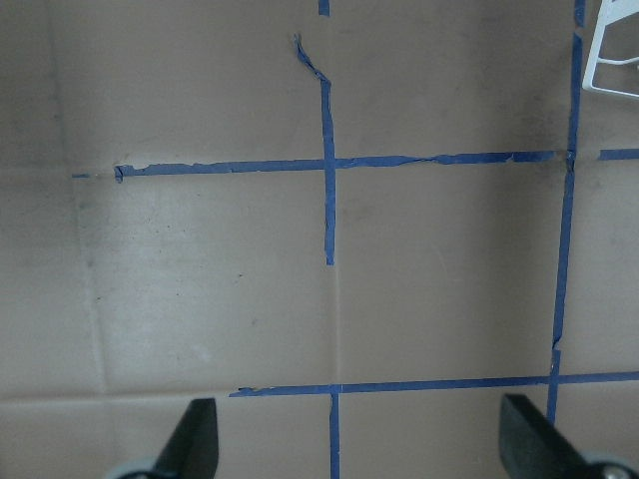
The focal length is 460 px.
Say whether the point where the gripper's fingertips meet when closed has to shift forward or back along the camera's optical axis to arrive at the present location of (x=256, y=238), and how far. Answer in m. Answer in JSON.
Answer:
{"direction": "forward", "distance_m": 0.302}

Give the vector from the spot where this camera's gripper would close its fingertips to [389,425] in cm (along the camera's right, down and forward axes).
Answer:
(6.0, 14.7, 34.5)

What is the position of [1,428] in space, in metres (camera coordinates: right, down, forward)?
(-0.351, 0.208, 0.495)

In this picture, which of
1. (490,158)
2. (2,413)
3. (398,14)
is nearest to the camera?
(398,14)

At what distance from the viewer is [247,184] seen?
451 mm

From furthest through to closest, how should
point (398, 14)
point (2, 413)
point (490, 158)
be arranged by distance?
point (2, 413) → point (490, 158) → point (398, 14)

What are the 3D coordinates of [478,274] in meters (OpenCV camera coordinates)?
(0.158, 0.039, 0.474)

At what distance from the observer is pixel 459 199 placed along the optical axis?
459 mm

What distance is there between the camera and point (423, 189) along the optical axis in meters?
0.46

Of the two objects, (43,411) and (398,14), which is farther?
(43,411)

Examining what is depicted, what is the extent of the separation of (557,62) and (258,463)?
516 mm

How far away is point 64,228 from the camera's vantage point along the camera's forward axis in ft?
1.49

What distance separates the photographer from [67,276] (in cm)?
46.4

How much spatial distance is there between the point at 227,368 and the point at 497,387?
11.48 inches

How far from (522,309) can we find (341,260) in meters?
0.20

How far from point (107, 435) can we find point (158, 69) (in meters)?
0.39

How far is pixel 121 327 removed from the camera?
0.48m

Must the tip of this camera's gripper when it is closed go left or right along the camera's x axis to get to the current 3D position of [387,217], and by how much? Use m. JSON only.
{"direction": "right", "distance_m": 0.052}

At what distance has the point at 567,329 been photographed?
48.8cm

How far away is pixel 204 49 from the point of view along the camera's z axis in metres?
0.43

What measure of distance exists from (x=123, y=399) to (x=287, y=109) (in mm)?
349

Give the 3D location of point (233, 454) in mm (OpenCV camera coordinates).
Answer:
(-101, 240, 507)

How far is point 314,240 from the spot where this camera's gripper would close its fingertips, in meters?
0.31

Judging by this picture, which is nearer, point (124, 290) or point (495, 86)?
point (495, 86)

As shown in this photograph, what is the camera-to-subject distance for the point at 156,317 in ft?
1.56

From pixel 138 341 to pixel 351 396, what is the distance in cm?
23.2

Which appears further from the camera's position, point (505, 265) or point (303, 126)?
point (505, 265)
